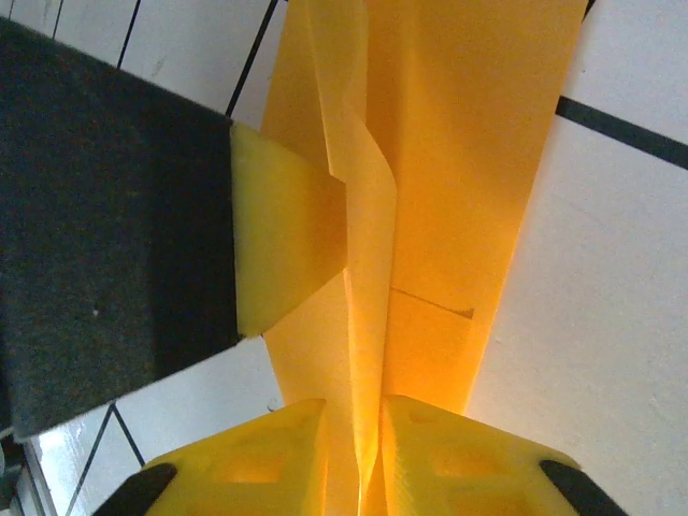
depth to the paper plane seen at (450, 162) (cm): 10.7
range delta the surface at (430, 262) minus the surface at (229, 346) (cm): 4.1
distance camera to the surface at (560, 472) (cm): 6.0
camera depth of the surface at (292, 492) (cm): 5.7
the surface at (325, 181)-to-surface at (360, 490) depth gap (cm): 3.2
distance camera to the surface at (550, 211) (cm): 9.3
direct distance the paper plane seen at (450, 162)–the surface at (325, 181) (cm): 4.0
